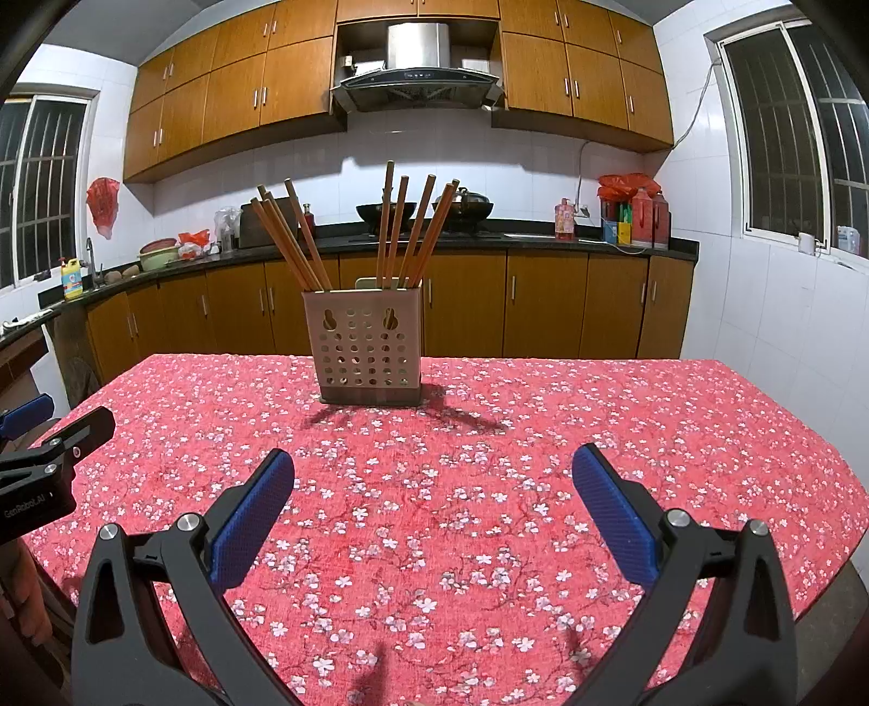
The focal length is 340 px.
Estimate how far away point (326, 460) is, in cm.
30.8
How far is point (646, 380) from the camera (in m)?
0.459
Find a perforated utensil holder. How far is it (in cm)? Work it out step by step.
Location: (363, 334)
Opposite edges: (311, 348), (420, 347)
Apparent span = √((420 − 311)² + (348 − 347)²) = 109 px
Physical span ≈ 13.1 cm
Depth = focal length × physical span ÷ apparent span = 340 × 13.1 ÷ 109 = 40.9 cm
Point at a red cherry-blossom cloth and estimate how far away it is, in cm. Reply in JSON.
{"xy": [433, 562], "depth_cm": 20.4}
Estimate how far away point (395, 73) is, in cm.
121.9
